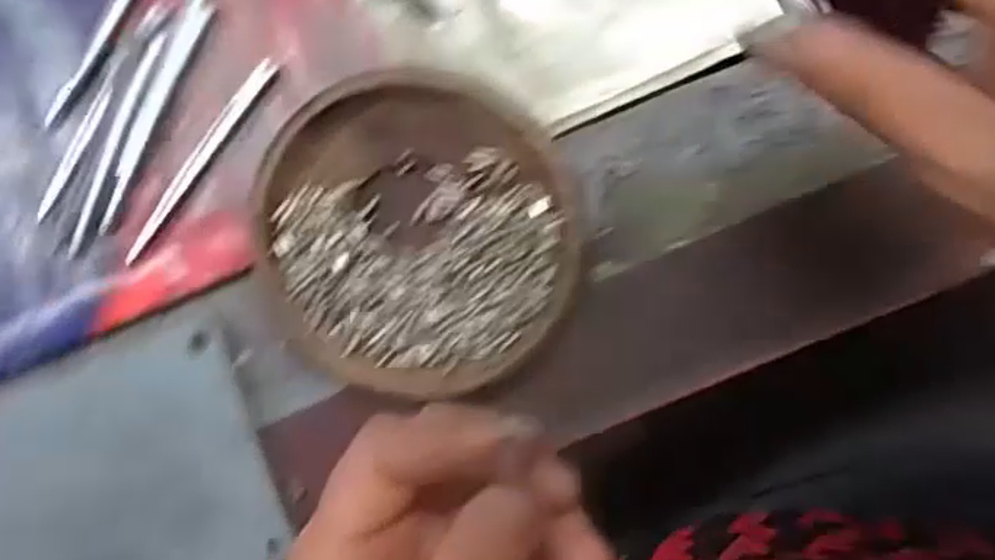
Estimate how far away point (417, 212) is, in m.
0.301
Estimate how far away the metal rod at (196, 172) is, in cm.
32.8
